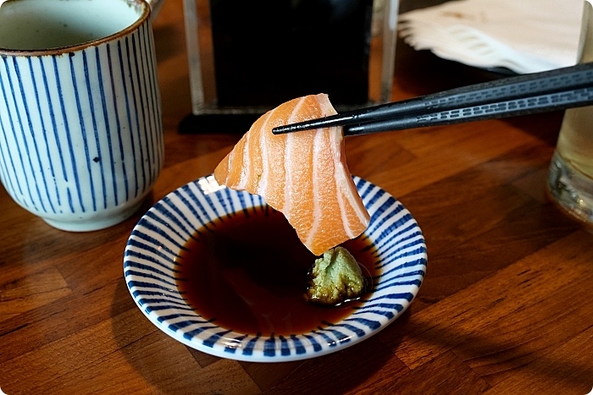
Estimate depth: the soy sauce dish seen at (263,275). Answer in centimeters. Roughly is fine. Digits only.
32
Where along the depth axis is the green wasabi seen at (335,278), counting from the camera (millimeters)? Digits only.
299
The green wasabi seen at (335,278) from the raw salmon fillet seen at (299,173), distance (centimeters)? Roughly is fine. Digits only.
4
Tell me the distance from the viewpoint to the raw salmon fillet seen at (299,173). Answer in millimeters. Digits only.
286
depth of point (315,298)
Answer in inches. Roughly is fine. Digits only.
12
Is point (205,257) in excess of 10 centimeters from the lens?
yep
